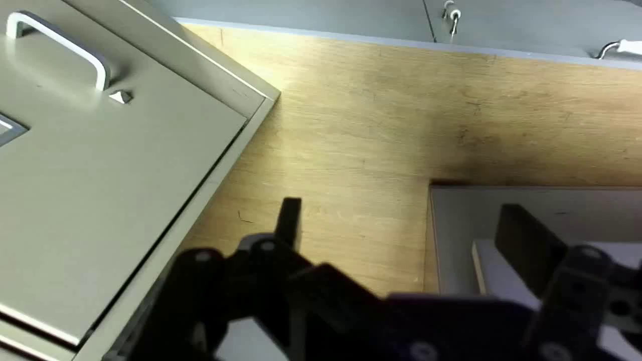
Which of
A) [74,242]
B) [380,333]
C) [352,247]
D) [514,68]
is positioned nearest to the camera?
[380,333]

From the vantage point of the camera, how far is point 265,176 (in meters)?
0.526

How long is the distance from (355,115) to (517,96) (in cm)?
18.3

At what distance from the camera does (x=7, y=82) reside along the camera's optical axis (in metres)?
0.310

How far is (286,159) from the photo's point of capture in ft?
1.659

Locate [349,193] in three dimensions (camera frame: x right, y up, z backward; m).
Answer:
(0.038, -0.016, -0.521)

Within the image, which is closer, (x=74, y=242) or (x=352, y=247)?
(x=74, y=242)

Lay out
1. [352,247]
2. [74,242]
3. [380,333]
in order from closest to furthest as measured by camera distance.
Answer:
[380,333]
[74,242]
[352,247]

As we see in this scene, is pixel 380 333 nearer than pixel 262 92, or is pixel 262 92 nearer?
pixel 380 333

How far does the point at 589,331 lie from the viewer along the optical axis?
0.245 feet

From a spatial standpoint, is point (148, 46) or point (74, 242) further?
point (148, 46)

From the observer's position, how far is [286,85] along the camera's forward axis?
44.7 centimetres

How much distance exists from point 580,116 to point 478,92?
0.388 ft

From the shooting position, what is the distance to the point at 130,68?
37.3 cm

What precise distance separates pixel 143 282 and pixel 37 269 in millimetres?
69

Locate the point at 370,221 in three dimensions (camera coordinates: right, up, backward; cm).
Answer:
(7.0, -5.8, -54.1)

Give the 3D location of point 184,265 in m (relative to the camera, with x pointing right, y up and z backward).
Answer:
(-0.039, -0.024, -0.105)

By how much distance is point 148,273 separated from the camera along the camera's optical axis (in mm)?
289

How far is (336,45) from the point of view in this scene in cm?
41.2

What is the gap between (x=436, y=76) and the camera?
1.358 feet

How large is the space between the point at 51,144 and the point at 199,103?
13.9cm

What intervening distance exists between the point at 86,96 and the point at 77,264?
6.23 inches

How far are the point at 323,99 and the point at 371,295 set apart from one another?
383 mm
